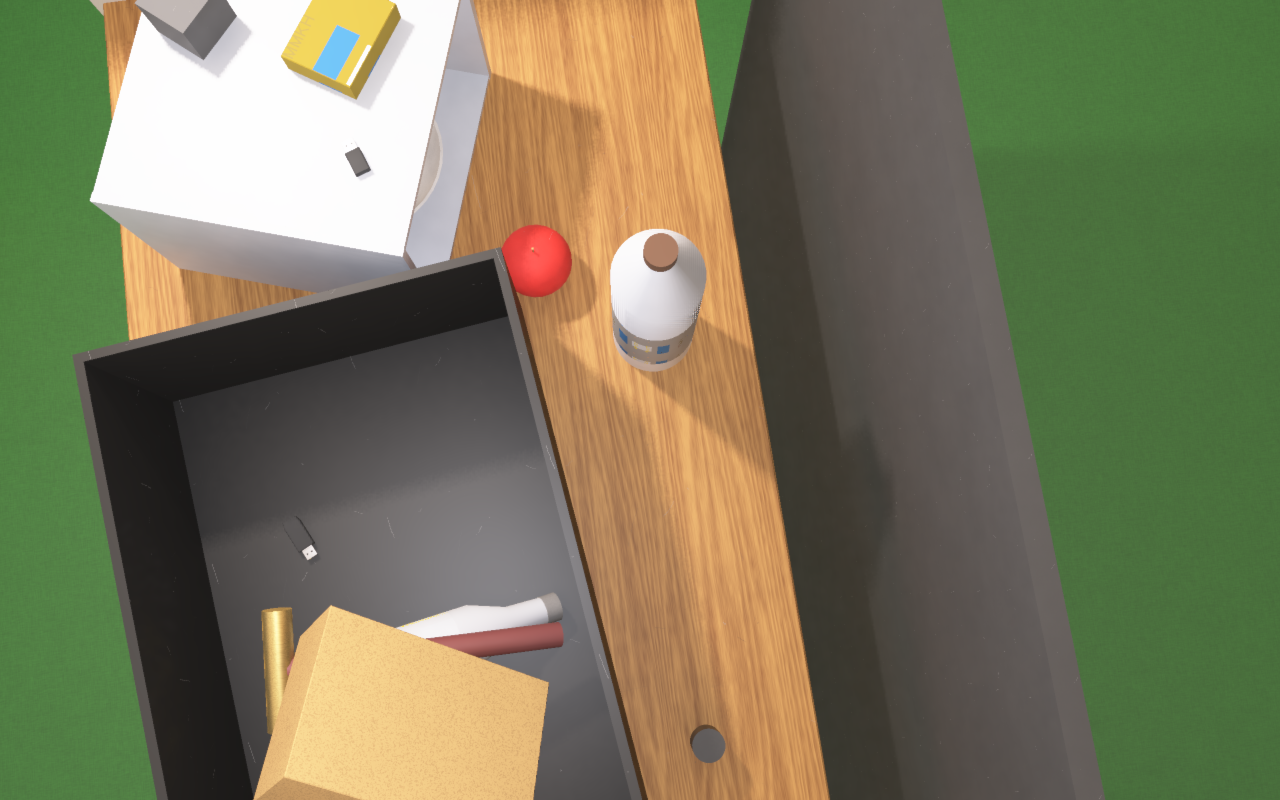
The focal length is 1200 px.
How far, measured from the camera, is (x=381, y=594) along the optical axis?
4.154 ft

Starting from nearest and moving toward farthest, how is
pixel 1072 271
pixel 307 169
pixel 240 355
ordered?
1. pixel 307 169
2. pixel 240 355
3. pixel 1072 271

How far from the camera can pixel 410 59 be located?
1134 mm

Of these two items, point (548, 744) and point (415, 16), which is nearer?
point (415, 16)

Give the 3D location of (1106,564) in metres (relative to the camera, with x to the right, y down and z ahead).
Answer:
(0.841, 0.296, 2.155)

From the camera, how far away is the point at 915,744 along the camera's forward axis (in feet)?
4.248

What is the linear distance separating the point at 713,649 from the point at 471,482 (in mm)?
313

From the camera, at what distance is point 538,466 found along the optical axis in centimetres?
129.1

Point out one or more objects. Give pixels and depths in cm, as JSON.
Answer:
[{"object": "bottle", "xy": [656, 298], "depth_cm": 105.9}, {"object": "USB stick", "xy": [300, 537], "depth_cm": 126.5}]

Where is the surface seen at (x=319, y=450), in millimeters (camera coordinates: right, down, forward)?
(-346, 55, 1291)

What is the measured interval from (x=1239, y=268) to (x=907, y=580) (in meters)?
1.405

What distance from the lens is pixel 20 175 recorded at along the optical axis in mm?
2256

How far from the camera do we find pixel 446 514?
1281mm

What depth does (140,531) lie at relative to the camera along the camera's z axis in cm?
111.4

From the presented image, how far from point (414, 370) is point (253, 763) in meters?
0.441

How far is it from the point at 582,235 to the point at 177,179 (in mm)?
431

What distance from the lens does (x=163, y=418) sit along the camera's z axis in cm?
125.5

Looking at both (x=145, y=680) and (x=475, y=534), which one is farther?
(x=475, y=534)
